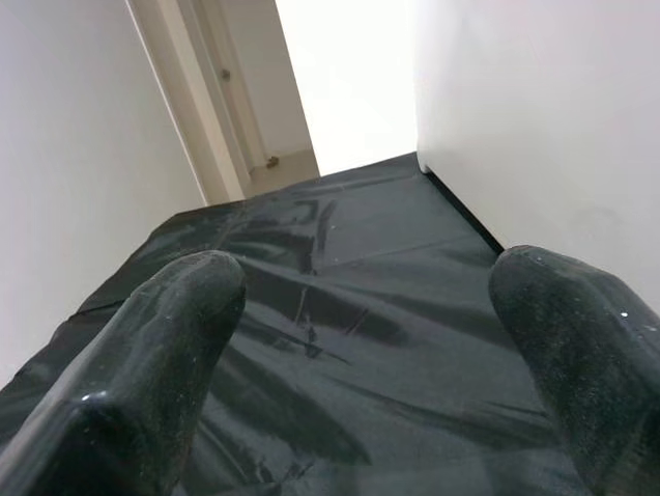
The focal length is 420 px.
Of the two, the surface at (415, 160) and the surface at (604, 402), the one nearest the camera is the surface at (604, 402).
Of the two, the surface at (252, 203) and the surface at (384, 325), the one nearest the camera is the surface at (384, 325).
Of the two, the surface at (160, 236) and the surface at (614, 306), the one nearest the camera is the surface at (614, 306).
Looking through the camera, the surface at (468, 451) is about 23.1 cm away.
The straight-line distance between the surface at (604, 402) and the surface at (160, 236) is 71.0 cm.
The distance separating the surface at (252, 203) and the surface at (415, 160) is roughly 29.0 cm.
